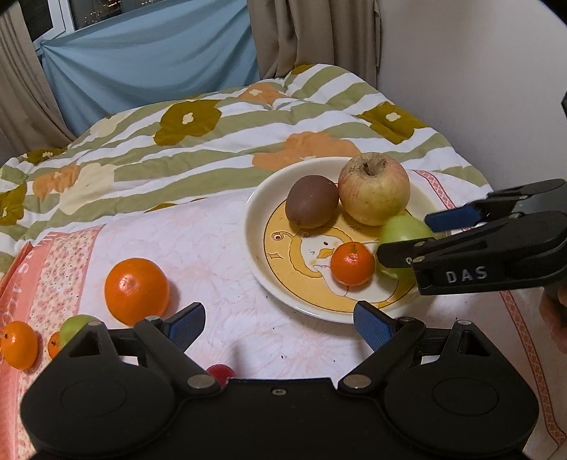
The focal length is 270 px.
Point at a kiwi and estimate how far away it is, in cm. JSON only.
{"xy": [312, 203], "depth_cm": 24.8}
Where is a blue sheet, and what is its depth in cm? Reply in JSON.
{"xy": [170, 50], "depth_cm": 99.8}
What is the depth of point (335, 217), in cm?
27.5
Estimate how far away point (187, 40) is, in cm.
98.8
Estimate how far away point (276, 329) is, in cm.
21.1
